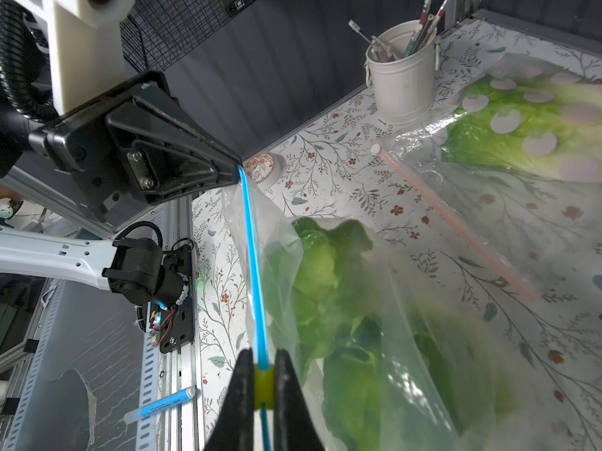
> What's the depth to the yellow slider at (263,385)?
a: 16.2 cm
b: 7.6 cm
b
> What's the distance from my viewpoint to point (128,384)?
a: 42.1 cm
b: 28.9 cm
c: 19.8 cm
a
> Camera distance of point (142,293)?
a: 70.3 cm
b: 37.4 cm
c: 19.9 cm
b
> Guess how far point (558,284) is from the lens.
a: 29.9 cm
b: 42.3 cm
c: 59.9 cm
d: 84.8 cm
a
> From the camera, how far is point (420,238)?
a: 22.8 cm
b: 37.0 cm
b
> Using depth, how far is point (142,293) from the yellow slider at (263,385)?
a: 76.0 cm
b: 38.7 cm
b
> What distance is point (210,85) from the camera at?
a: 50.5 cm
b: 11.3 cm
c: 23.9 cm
a
